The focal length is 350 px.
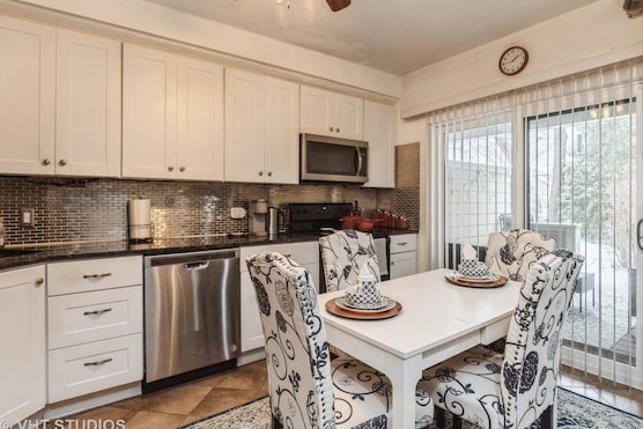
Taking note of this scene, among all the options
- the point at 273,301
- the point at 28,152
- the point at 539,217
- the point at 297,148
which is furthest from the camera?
the point at 297,148

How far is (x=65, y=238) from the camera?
239 centimetres

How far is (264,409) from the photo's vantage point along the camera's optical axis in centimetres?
207

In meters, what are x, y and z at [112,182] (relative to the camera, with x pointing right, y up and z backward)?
(-1.50, 0.24, -2.54)

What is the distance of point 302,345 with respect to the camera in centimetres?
111

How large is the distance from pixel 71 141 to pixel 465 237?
3.04 m

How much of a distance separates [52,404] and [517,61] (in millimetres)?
3756

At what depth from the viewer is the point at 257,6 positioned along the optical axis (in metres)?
2.29

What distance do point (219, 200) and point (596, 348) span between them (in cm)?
297

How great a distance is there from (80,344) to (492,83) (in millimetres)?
3342

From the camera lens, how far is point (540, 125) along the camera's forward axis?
2.53 meters

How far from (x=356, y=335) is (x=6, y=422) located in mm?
1793

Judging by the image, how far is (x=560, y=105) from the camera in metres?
2.39

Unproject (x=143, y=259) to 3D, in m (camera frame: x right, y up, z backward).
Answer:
(-1.08, -0.27, -2.15)

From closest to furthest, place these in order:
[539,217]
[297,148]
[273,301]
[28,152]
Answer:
[273,301]
[28,152]
[539,217]
[297,148]

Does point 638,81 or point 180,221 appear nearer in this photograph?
point 638,81

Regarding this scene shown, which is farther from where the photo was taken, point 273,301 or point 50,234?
point 50,234

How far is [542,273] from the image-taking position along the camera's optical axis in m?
1.12

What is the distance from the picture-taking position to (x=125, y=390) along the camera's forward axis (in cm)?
221

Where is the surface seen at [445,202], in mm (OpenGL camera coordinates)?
(1176, 111, -3244)

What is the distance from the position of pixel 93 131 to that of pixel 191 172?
0.64m

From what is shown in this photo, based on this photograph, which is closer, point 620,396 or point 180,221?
point 620,396

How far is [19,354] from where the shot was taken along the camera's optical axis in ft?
5.90
